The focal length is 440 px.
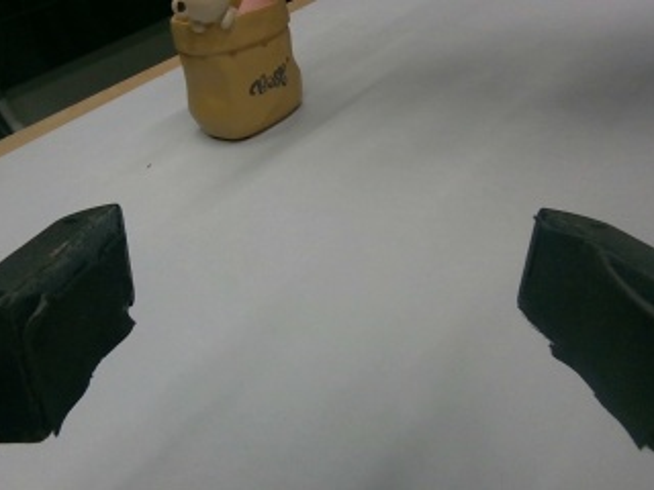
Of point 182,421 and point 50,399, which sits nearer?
point 50,399

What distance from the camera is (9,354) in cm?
6.1

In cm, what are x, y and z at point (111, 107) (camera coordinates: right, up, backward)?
(-20.1, 12.9, -39.7)

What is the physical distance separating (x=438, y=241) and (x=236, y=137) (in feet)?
0.536

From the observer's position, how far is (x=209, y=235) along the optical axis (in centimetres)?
23.4

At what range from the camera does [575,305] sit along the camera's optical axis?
3.27 inches

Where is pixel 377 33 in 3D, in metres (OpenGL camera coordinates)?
(0.047, 0.201, -0.424)

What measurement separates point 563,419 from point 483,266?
0.227ft

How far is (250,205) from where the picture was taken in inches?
9.81

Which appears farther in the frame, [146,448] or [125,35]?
[125,35]

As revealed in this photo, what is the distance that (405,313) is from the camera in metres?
0.181

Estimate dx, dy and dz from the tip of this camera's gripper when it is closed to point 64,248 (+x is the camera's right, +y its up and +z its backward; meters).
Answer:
(-0.048, 0.006, 0.039)

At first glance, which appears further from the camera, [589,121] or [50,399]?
[589,121]

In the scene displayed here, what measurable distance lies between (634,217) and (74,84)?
5.726 ft

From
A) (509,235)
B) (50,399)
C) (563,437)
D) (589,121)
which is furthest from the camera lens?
(589,121)

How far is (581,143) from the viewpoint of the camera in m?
0.252

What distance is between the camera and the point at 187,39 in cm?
26.6

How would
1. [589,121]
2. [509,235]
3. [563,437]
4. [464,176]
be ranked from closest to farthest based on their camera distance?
[563,437] < [509,235] < [464,176] < [589,121]

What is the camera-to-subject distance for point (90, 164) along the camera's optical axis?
0.315 meters

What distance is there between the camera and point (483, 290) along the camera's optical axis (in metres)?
0.185

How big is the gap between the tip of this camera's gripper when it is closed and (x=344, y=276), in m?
0.088

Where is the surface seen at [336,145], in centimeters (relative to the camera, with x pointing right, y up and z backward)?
(0.5, 6.3, -28.4)

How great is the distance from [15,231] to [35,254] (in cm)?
23.9

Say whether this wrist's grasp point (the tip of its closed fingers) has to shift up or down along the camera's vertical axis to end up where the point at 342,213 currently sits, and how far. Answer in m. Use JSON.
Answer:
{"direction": "up", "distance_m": 0.023}

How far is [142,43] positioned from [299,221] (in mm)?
1727

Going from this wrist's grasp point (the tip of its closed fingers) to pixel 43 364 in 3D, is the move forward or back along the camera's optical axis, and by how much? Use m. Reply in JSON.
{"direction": "back", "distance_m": 0.048}

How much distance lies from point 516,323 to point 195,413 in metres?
0.124
